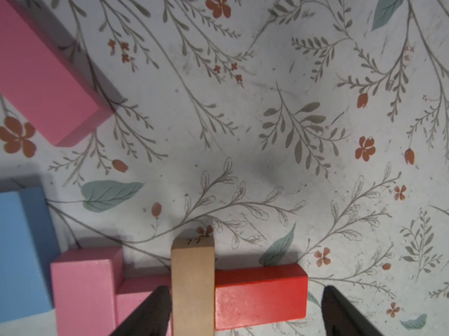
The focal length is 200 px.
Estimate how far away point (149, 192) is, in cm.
12.0
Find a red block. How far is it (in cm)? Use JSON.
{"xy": [260, 296], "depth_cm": 12.5}
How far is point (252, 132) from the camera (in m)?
0.128
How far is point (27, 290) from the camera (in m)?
0.101
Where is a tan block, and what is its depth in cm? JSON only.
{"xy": [192, 252], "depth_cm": 11.5}
